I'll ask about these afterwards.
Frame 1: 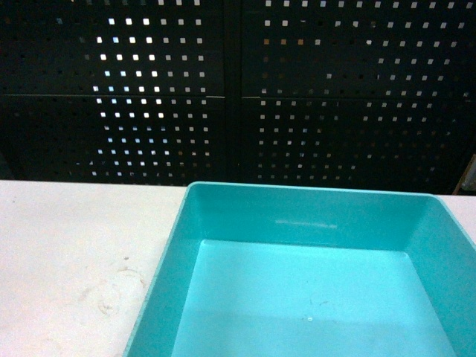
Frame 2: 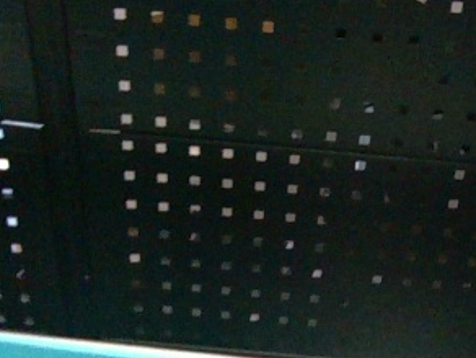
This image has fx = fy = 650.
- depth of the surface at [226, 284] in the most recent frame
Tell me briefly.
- I'd say 80.8 centimetres.
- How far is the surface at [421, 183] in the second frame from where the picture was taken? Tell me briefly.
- 72.3 centimetres or so.
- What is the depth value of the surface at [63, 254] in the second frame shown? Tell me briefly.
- I'd estimate 82.2 centimetres.
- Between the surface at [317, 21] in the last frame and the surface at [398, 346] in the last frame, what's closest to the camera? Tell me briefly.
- The nearer one is the surface at [317, 21] in the last frame.
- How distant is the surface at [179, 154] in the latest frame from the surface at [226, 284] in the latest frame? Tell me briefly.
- Estimated: 17.5 centimetres.
